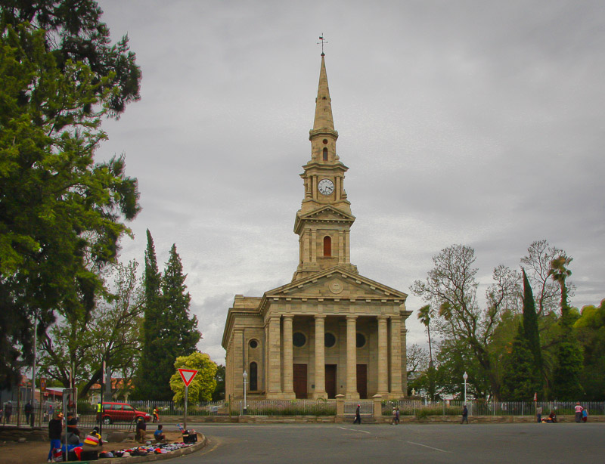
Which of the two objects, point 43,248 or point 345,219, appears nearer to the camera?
point 43,248

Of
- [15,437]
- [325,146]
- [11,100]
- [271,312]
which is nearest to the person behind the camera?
[11,100]

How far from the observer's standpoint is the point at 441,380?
6488 centimetres

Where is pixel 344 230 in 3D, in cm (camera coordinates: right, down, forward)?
(388, -17, 6206)

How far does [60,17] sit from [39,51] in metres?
3.80

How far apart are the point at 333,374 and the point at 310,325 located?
4803mm

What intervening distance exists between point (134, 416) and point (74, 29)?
2559 cm

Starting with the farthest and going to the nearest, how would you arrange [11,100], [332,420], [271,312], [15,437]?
[271,312] > [332,420] > [15,437] > [11,100]

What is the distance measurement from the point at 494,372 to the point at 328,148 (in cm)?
2525

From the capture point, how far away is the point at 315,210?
61.3 meters

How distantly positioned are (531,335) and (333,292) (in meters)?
16.3

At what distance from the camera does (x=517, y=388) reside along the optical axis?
5241cm

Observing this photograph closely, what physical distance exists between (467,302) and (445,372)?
10459mm

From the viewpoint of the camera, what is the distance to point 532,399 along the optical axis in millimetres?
52125

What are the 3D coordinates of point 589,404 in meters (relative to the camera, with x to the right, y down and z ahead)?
(22.01, 13.25, 51.50)

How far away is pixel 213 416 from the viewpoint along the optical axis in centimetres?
4578

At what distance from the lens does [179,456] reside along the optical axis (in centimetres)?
2025

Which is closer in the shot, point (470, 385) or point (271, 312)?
point (271, 312)

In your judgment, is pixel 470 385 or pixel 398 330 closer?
pixel 398 330

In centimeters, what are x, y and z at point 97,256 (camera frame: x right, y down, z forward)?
(-755, 90, 2469)

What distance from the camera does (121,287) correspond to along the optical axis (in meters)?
59.6

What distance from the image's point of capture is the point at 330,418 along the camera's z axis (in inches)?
1697

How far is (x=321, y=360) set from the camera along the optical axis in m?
53.7
